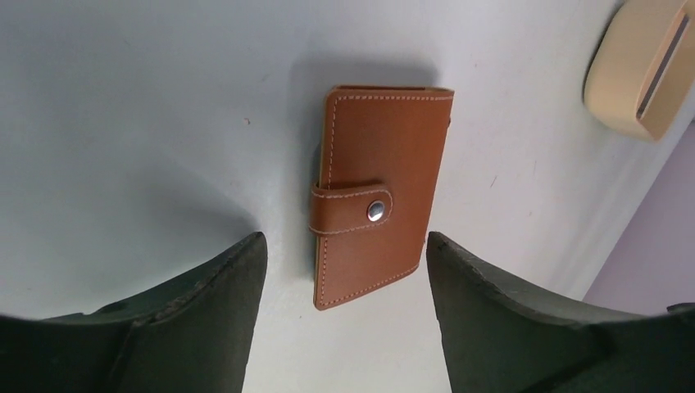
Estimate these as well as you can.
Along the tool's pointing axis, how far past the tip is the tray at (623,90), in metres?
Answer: 0.162 metres
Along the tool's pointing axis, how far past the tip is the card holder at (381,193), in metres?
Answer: 0.022 metres
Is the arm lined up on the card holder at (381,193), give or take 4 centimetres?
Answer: Yes
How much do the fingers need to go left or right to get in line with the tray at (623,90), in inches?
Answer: Right by 8.7 inches
